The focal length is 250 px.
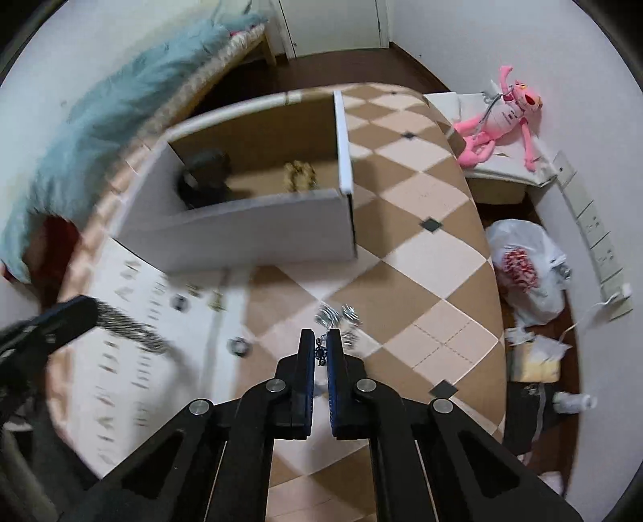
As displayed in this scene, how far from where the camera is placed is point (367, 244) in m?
0.179

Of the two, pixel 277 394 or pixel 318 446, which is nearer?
pixel 277 394

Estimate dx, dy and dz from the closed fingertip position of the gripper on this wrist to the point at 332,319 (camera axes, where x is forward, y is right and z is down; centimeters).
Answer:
(3.2, 0.8, -0.7)

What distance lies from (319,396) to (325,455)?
0.134ft

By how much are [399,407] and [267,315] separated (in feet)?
0.393

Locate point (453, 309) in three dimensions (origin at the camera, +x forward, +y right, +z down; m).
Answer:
(0.147, 0.089, 0.024)

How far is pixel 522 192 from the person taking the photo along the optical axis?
0.523 meters

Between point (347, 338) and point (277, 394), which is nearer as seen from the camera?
point (277, 394)

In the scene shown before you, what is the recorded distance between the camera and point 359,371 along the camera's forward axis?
3.58 inches

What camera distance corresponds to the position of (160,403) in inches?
5.99

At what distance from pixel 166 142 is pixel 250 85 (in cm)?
181.1

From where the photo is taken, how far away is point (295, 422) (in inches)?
2.60

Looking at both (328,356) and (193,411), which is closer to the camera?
(193,411)

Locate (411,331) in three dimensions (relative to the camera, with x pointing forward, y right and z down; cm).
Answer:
(14.7, 5.8, 3.7)

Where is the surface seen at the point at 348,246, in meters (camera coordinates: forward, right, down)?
(0.157, 0.018, -0.017)

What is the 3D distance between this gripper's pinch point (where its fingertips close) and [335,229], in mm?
63

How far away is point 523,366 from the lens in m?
0.400

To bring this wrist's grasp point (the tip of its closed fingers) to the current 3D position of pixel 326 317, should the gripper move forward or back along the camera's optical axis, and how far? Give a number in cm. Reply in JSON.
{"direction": "forward", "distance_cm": 3.3}

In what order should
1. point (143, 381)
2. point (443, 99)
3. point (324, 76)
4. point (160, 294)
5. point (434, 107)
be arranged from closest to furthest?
point (143, 381) < point (160, 294) < point (434, 107) < point (443, 99) < point (324, 76)

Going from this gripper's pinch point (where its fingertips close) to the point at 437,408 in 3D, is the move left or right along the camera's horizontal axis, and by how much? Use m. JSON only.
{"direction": "right", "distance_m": 0.037}

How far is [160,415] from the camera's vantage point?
0.484 feet

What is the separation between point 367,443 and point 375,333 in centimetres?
7.2

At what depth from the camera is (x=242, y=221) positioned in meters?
0.133

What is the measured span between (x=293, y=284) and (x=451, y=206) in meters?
0.142

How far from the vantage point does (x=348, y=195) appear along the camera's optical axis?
114 mm

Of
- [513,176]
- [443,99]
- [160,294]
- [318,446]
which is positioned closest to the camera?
[318,446]

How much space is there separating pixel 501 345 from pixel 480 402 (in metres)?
0.042
